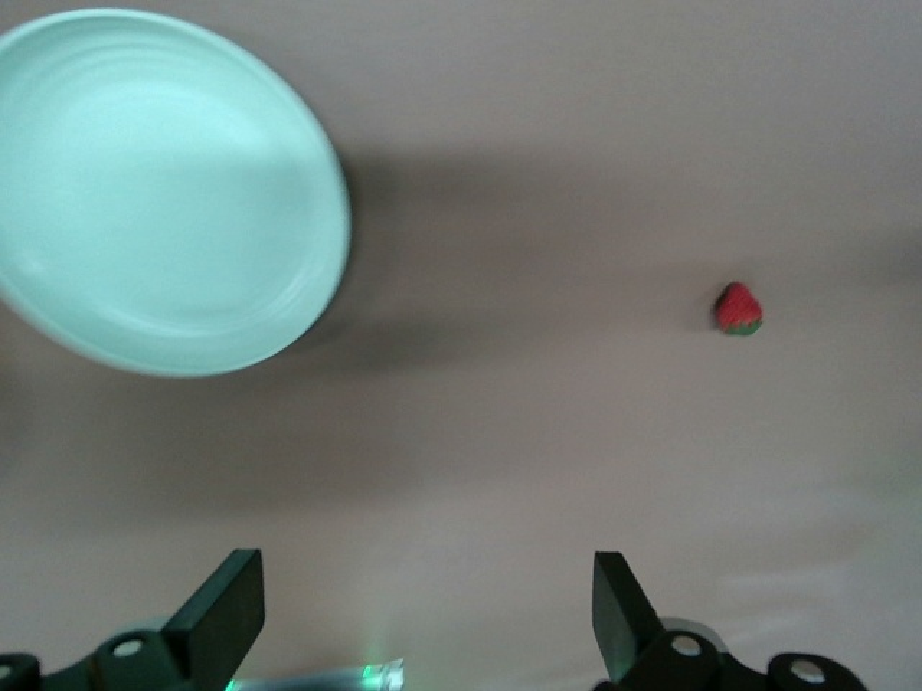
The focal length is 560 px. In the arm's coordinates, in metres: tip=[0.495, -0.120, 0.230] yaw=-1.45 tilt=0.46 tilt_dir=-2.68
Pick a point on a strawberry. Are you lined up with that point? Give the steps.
Strawberry: pixel (738, 310)
Going straight down, the gripper lands at: (388, 270)
Gap right in the image ~ 0.248 m
Gap up in the image ~ -0.043 m
Image right, in the arm's axes = (cos(yaw), sin(yaw)) = (cos(-1.45), sin(-1.45)) = (0.121, -0.993)
Image up, in the arm's axes = (-sin(yaw), cos(yaw)) = (0.993, 0.121)
Move = gap right * image right + gap up * image up = 0.248 * (0.121, -0.993) + (-0.043) * (0.993, 0.121) = (-0.013, -0.251) m
Target = tip + move = (0.495, -0.120) + (-0.013, -0.251) = (0.482, -0.371) m
Distance to move = sqrt((-0.013)**2 + (-0.251)**2) = 0.251 m
Lined up (within 0.02 m)? 0.251 >= 0.02, so no
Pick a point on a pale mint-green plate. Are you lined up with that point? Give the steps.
Pale mint-green plate: pixel (175, 200)
Going straight down, the gripper lands at: (388, 270)
Gap right in the image ~ -0.119 m
Gap up in the image ~ 0.055 m
Image right, in the arm's axes = (cos(yaw), sin(yaw)) = (cos(-1.45), sin(-1.45)) = (0.121, -0.993)
Image up, in the arm's axes = (-sin(yaw), cos(yaw)) = (0.993, 0.121)
Move = gap right * image right + gap up * image up = -0.119 * (0.121, -0.993) + 0.055 * (0.993, 0.121) = (0.040, 0.125) m
Target = tip + move = (0.495, -0.120) + (0.040, 0.125) = (0.535, 0.005) m
Distance to move = sqrt(0.040**2 + 0.125**2) = 0.131 m
Lined up (within 0.02 m)? 0.131 >= 0.02, so no
